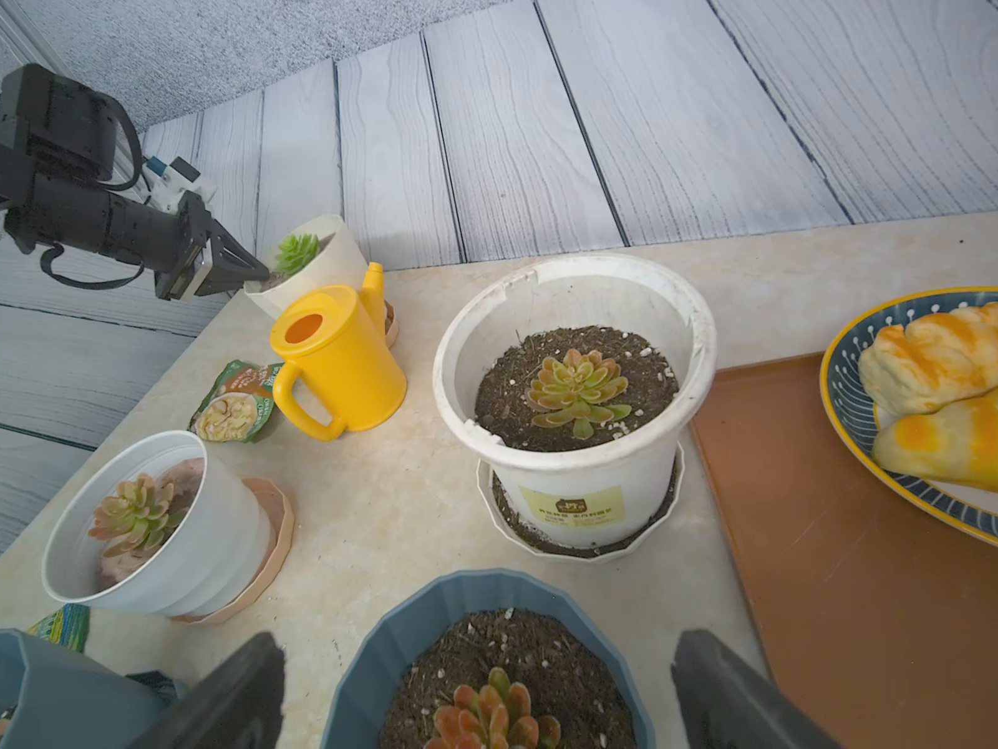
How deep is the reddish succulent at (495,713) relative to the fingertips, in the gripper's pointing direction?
4.2 cm

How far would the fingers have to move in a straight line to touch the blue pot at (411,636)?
13.6 cm

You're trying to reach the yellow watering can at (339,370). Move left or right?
Left

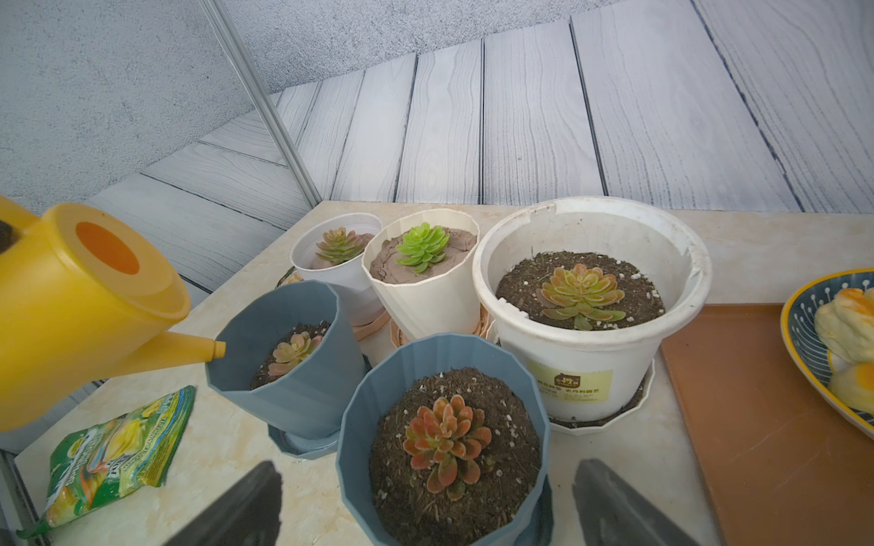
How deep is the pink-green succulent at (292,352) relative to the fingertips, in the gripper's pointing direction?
19.6 cm

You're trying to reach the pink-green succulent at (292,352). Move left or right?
Left

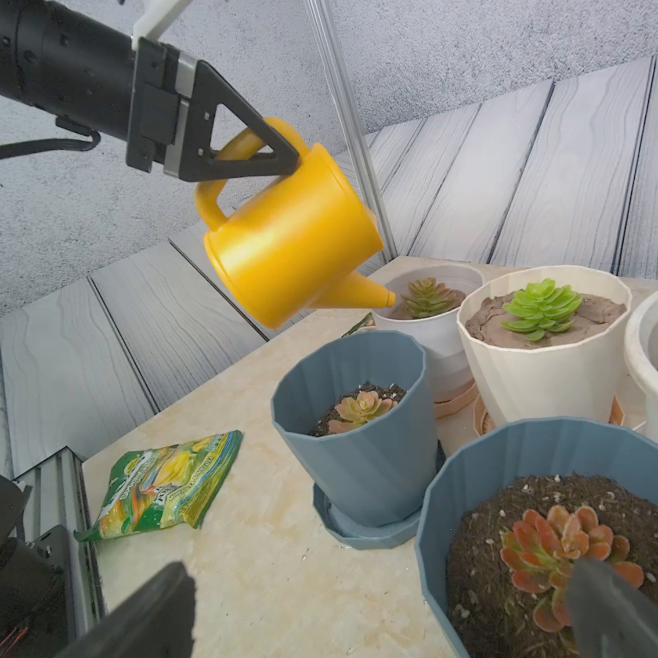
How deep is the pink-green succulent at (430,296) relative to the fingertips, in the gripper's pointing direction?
33.1 cm

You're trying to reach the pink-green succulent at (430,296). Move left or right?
Right

